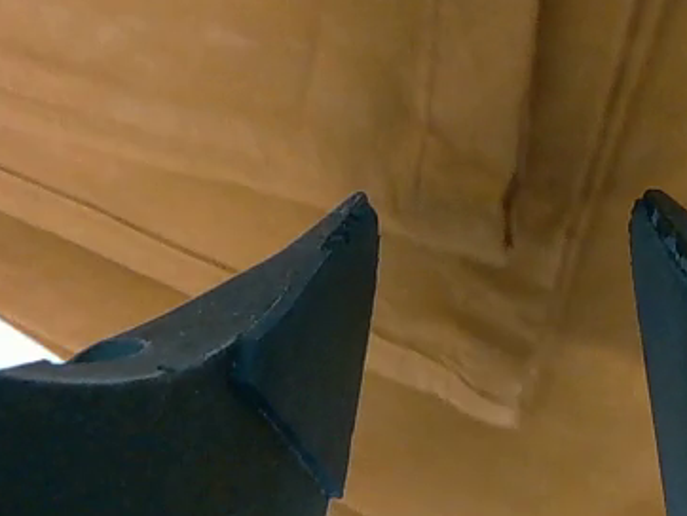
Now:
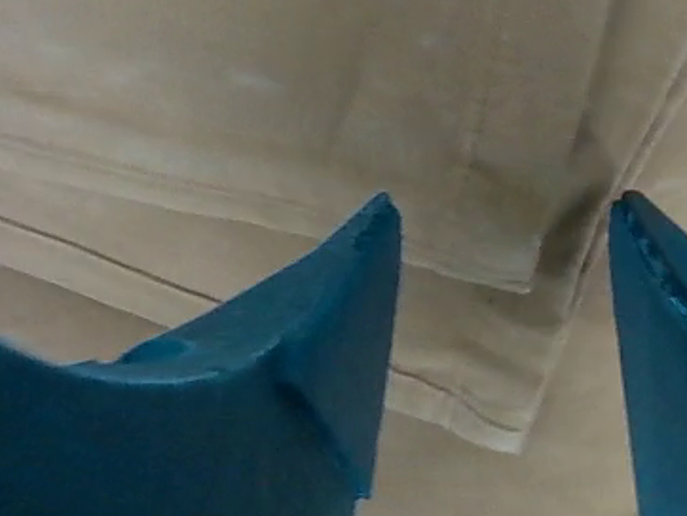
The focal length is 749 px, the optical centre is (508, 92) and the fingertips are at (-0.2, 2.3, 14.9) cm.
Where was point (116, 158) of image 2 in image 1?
[116, 118]
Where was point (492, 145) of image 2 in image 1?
[446, 102]
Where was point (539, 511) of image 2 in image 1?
[543, 489]
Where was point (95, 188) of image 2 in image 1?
[105, 149]
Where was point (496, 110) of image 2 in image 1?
[446, 65]
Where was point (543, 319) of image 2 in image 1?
[529, 289]
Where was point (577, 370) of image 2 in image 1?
[577, 344]
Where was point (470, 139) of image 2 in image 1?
[424, 96]
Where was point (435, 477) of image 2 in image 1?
[435, 446]
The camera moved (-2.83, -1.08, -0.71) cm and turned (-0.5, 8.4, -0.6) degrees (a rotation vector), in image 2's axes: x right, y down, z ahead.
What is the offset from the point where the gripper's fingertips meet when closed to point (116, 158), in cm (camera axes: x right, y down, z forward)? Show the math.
In image 1: (116, 118)
Lens distortion: small
With the camera's turn undone = (116, 118) rotated by (0.5, -8.4, 0.6) degrees = (-37, 109)
Parallax in x = -37 - 116 = -153 px
Pixels from centre = -37 - 508 = -545 px
Depth = (focal length * move right - pixels from centre * move ahead) / parallax = (749 * (-2.83) - (-545) * (-0.71)) / (-153) = (-2119.67 - 386.95) / (-153) = -2506.62 / (-153) = 16.4 cm
Right of the camera = (x - centre x) * depth / focal length = (116 - 508) * 16.4 / 749 = -8.6 cm
Down from the camera = (y - centre y) * depth / focal length = (158 - 92) * 16.4 / 749 = 1.4 cm
Offset = (right, down, depth) - fingertips = (-8.6, 1.4, 16.4) - (-0.2, 2.3, 14.9) = (-8.4, -0.9, 1.5) cm
Between the fingers? no
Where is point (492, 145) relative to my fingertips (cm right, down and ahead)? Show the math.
In image 1: (446, 102)
Lens distortion: small
With the camera's turn undone = (446, 102) rotated by (0.5, -8.4, 0.6) degrees = (333, 94)
Parallax in x = 333 - 492 = -159 px
Pixels from centre = 333 - 508 = -175 px
Depth = (focal length * move right - pixels from centre * move ahead) / parallax = (749 * (-2.83) - (-175) * (-0.71)) / (-159) = (-2119.67 - 124.25) / (-159) = -2243.92 / (-159) = 14.1 cm
Right of the camera = (x - centre x) * depth / focal length = (492 - 508) * 14.1 / 749 = -0.3 cm
Down from the camera = (y - centre y) * depth / focal length = (145 - 92) * 14.1 / 749 = 1.0 cm
Offset = (right, down, depth) - fingertips = (-0.3, 1.0, 14.1) - (-0.2, 2.3, 14.9) = (-0.1, -1.3, -0.8) cm
Between the fingers? maybe
